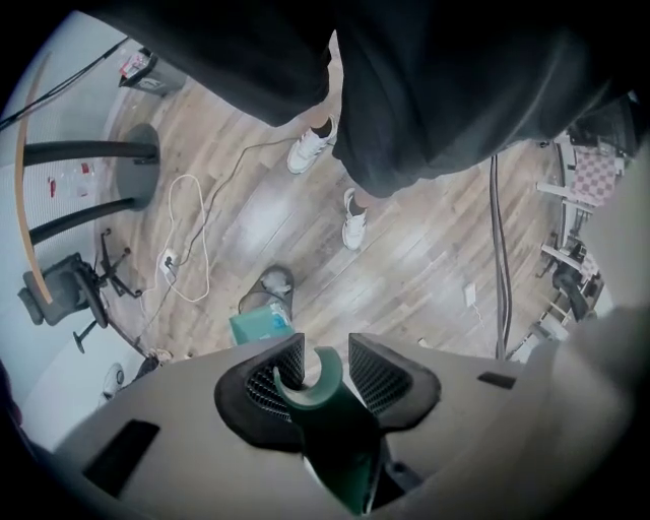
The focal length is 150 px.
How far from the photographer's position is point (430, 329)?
1115 mm

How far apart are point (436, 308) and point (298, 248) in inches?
44.31

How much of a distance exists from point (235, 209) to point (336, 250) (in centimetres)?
54.7

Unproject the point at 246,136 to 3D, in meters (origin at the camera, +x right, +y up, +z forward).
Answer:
(-0.359, 0.553, 0.538)

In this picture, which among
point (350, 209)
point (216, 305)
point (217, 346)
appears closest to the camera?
point (350, 209)

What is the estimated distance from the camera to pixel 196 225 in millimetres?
674

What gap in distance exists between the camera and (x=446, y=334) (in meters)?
1.189

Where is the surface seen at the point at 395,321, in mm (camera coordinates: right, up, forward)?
(514, -464, 1020)

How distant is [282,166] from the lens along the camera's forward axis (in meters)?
0.608

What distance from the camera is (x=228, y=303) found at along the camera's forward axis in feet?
2.873

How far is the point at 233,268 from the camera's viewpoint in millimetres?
784

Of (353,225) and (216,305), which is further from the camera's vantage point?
(216,305)

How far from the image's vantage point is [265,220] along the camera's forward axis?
2.289 feet

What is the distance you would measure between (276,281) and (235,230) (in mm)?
341

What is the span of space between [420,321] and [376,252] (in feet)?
2.532

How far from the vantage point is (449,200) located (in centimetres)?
69.8

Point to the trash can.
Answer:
(268,286)

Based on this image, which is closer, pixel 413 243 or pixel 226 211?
pixel 226 211
